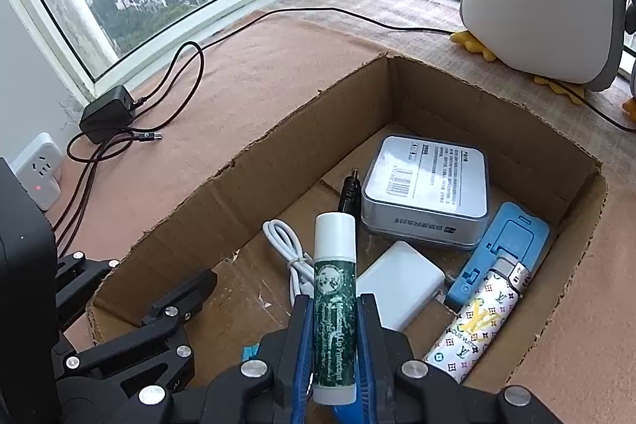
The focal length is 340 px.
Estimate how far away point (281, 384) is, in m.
0.074
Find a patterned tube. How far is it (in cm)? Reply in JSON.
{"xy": [460, 347], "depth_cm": 14.6}
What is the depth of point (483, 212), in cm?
16.1
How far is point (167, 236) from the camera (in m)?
0.175
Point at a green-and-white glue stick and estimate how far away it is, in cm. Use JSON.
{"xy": [336, 227], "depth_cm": 12.8}
